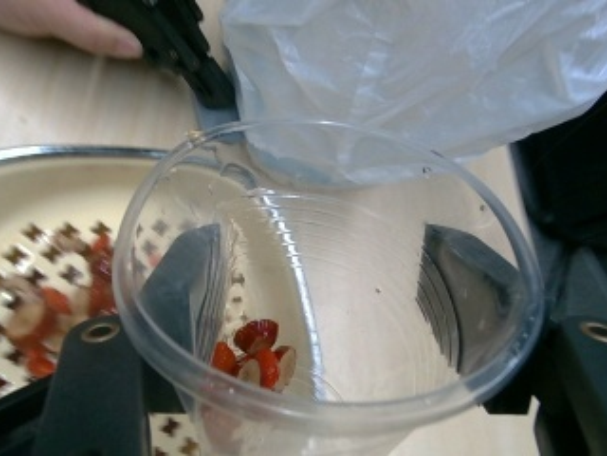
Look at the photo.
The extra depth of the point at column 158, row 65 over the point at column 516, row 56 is 7 centimetres.
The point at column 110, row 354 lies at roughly 6 centimetres from the camera.
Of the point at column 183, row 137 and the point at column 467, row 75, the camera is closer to the point at column 467, row 75.
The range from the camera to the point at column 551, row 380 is 7 centimetres.
